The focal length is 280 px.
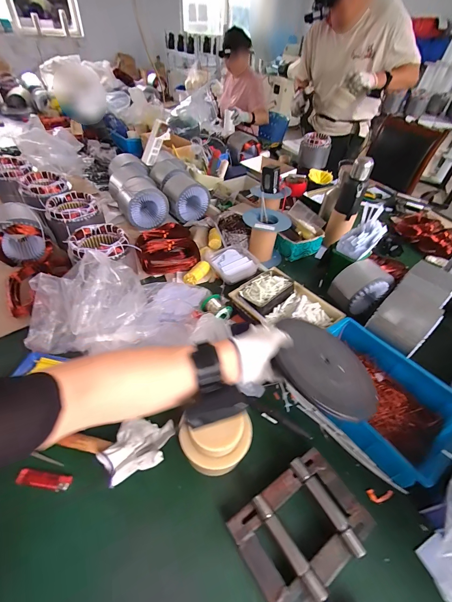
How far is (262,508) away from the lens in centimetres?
41.8

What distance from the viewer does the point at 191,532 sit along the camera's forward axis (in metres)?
0.45

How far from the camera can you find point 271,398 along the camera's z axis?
604mm

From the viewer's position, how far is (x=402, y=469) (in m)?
0.48

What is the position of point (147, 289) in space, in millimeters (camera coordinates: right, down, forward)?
(-221, -32, 779)

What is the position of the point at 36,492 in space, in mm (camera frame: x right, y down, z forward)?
(-319, 322, 465)

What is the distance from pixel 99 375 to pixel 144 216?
884 millimetres

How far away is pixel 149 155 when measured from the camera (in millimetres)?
1179

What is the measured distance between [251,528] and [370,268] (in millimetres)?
638

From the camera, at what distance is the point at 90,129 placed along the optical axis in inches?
75.27

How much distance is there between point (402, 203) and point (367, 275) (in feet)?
2.81

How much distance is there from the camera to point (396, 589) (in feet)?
1.34

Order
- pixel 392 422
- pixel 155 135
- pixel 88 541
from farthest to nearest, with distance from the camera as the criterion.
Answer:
pixel 155 135
pixel 392 422
pixel 88 541

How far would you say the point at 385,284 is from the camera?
28.69 inches

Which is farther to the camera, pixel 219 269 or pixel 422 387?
pixel 219 269

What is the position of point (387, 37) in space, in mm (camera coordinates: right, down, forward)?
(788, -1287, 1350)

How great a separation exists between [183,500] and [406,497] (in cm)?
38.9

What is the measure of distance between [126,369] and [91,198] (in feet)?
2.59

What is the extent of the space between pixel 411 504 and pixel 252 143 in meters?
1.70

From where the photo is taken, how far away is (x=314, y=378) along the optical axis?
40.9cm

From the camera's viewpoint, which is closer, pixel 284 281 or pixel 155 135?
pixel 284 281

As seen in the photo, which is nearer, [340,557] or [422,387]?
[340,557]

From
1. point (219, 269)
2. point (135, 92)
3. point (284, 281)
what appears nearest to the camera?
point (284, 281)
